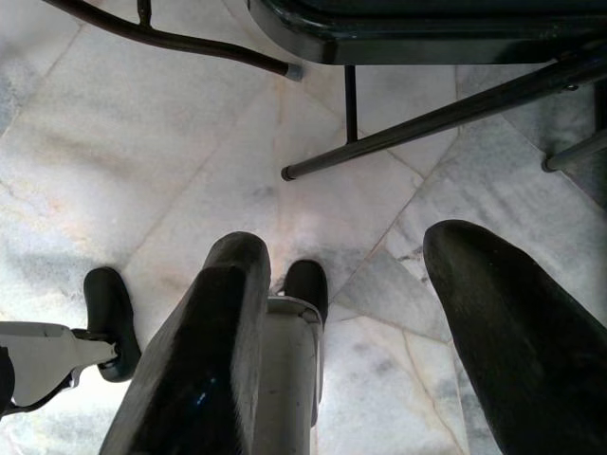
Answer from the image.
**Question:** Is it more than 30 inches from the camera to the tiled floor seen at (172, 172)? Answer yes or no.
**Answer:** no

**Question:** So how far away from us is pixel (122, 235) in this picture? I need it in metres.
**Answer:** 0.655 metres

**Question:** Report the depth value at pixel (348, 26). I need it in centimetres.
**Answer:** 21.8 centimetres

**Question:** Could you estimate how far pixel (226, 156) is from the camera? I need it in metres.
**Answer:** 0.645 metres

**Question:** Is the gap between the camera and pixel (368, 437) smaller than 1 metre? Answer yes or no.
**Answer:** yes

